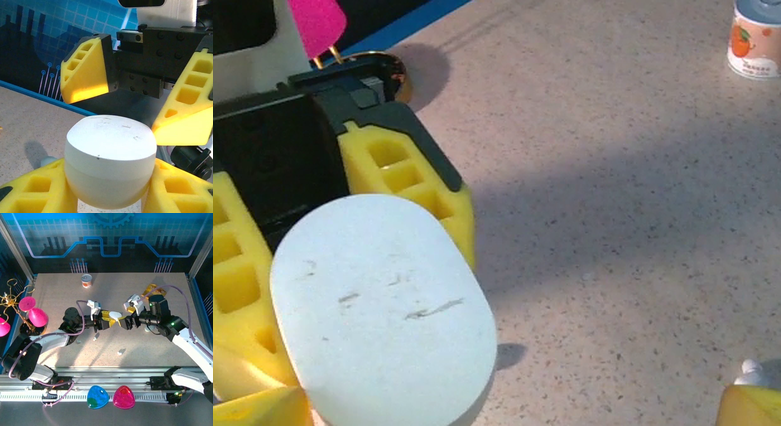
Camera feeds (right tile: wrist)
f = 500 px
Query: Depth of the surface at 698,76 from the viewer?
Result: 515 mm
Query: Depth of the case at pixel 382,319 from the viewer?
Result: 99 mm
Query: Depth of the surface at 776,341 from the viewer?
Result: 336 mm
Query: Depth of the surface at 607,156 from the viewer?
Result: 476 mm
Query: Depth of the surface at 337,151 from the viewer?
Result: 151 mm
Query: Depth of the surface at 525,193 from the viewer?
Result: 471 mm
